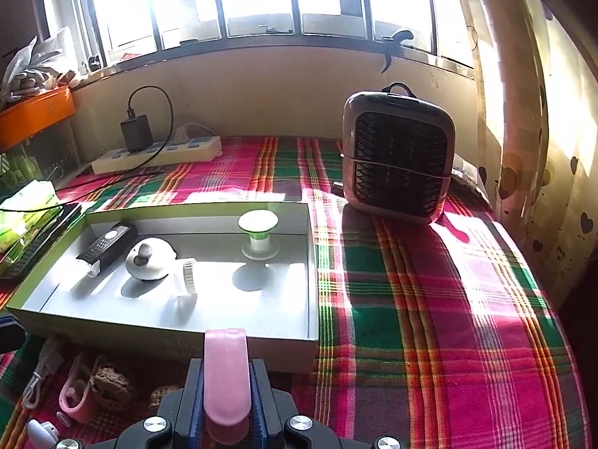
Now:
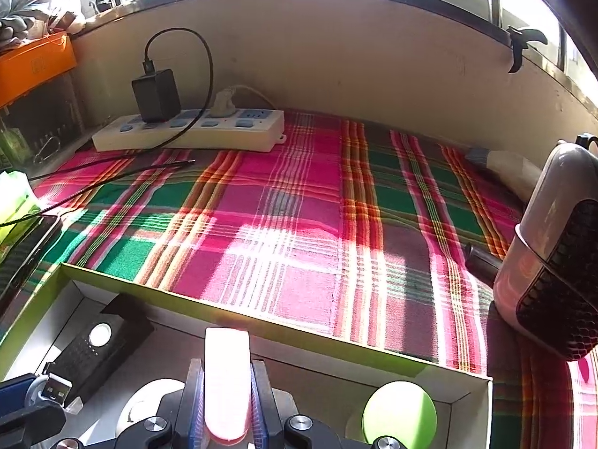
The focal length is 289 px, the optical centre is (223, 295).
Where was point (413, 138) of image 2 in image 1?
[314, 140]
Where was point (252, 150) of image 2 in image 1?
[200, 161]
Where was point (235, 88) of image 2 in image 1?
[189, 125]
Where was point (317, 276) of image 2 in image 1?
hidden
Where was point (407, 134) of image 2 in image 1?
[310, 138]
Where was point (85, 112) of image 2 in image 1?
[79, 150]
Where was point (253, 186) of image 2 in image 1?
[199, 177]
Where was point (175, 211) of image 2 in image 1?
[153, 193]
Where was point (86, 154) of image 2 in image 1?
[86, 176]
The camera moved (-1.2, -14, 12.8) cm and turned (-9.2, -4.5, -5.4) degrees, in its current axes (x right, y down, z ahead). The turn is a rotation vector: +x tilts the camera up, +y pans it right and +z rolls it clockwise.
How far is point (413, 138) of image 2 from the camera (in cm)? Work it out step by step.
Same point in image 1: (314, 140)
Lens distortion: too large to triangulate
Estimated depth ≈ 28.0 cm
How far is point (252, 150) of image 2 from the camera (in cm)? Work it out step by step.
Same point in image 1: (200, 161)
Lens distortion: too large to triangulate
Estimated depth ≈ 27.6 cm
